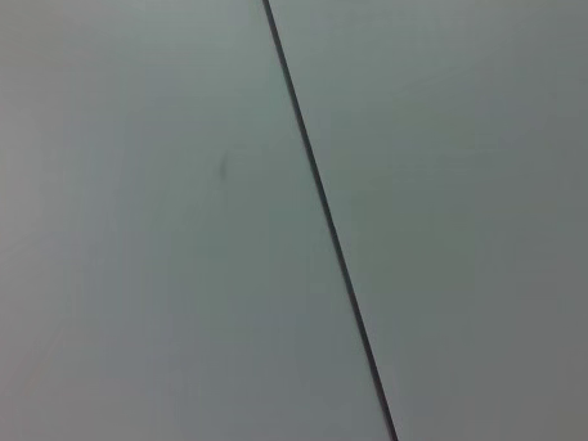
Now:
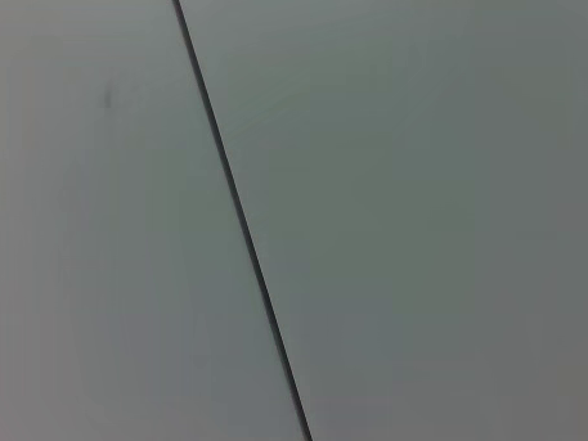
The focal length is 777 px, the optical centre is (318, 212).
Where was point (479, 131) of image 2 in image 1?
[375, 64]
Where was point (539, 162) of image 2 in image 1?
[433, 97]
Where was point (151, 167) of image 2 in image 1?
[35, 90]
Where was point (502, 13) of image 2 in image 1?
out of view
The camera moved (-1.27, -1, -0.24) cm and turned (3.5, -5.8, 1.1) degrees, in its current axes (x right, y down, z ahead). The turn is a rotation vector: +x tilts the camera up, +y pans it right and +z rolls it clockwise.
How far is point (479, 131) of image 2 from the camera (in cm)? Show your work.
Match in image 1: (375, 64)
Lens distortion: small
Without the rotation = (375, 64) rotated by (-3.5, 5.8, -1.1) degrees = (452, 109)
Shift in x = 452 - 479 = -27 px
Pixels from centre = 452 - 318 = 134 px
Depth = (focal length * move right - pixels from centre * move ahead) / shift = (777 * (-1.27) - 134 * (-0.24)) / (-27) = (-986.79 - (-32.16)) / (-27) = -954.63 / (-27) = 35.4 cm
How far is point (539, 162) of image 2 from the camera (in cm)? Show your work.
Match in image 1: (433, 97)
Lens distortion: small
Without the rotation = (433, 97) rotated by (-3.5, 5.8, -1.1) degrees = (512, 140)
Shift in x = 512 - 539 = -27 px
Pixels from centre = 512 - 318 = 194 px
Depth = (focal length * move right - pixels from centre * move ahead) / shift = (777 * (-1.27) - 194 * (-0.24)) / (-27) = (-986.79 - (-46.56)) / (-27) = -940.23 / (-27) = 34.8 cm
